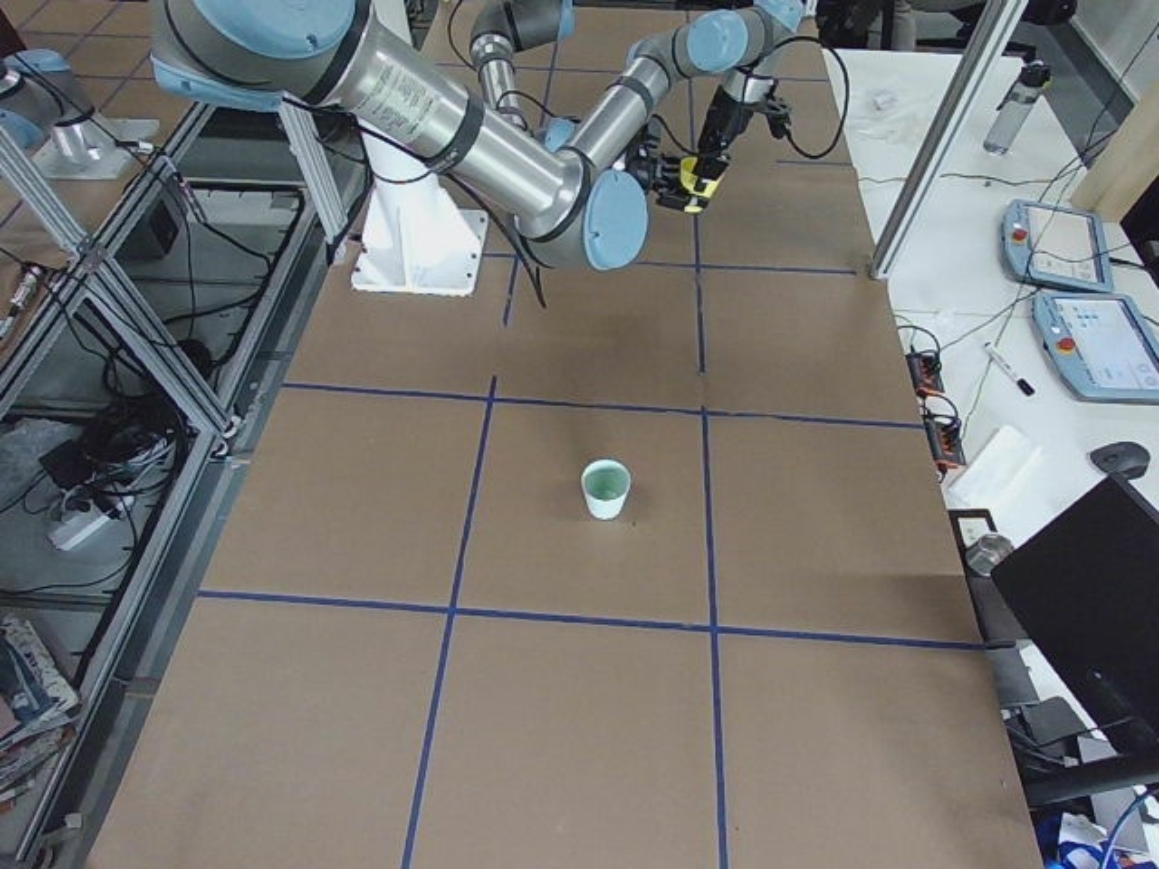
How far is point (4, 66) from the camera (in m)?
1.44
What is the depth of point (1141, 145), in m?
1.55
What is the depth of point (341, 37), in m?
0.58
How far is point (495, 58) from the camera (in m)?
1.43
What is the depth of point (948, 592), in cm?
103.7
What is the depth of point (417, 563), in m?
1.06
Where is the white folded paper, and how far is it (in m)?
(1000, 469), 1.266 m
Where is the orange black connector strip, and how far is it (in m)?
(944, 435), 1.279 m
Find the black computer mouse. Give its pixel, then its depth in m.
(1132, 458), 1.275 m
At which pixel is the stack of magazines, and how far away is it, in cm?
(38, 708), 151.3 cm
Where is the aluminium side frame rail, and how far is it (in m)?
(118, 710), 1.732 m
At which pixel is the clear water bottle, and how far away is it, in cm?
(1020, 100), 179.9 cm
